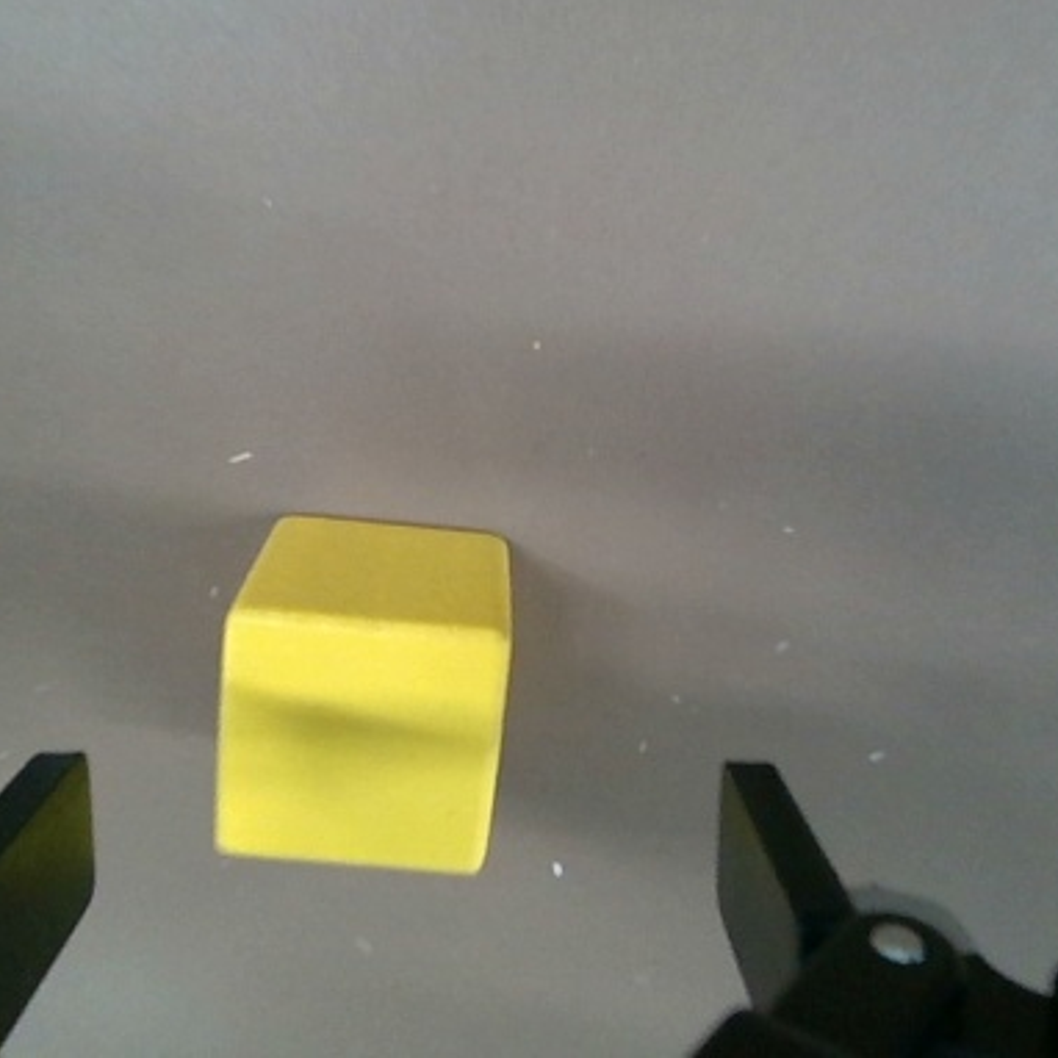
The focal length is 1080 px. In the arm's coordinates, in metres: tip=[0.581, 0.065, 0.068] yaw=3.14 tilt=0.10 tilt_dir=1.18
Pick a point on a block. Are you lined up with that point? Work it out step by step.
Block: at (364, 696)
Spot straight below the gripper: (427, 711)
Offset right in the image ≈ -0.011 m
Offset up in the image ≈ 0.003 m
Image right, in the arm's axes = (cos(yaw), sin(yaw)) = (cos(3.14), sin(3.14)) = (-1.000, 0.002)
Image up, in the arm's axes = (-sin(yaw), cos(yaw)) = (-0.002, -1.000)
Move = offset right × image right + offset up × image up = -0.011 × (-1.000, 0.002) + 0.003 × (-0.002, -1.000) = (0.011, -0.003) m
Target = tip + move = (0.581, 0.065) + (0.011, -0.003) = (0.592, 0.062) m
Length of the move = √(0.011² + (-0.003)²) = 0.011 m
Lined up (within 0.02 m)? 0.011 < 0.02, so yes
